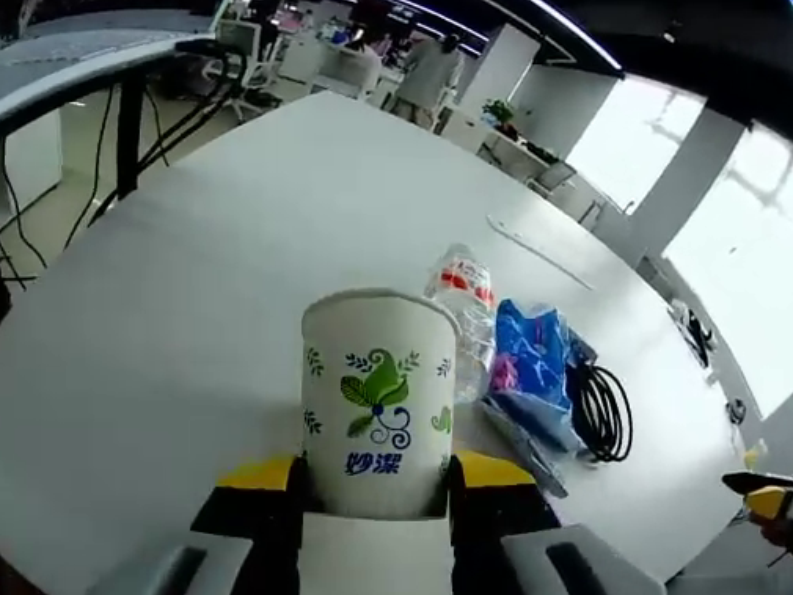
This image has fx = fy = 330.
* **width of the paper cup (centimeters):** 5
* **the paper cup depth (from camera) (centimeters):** 11
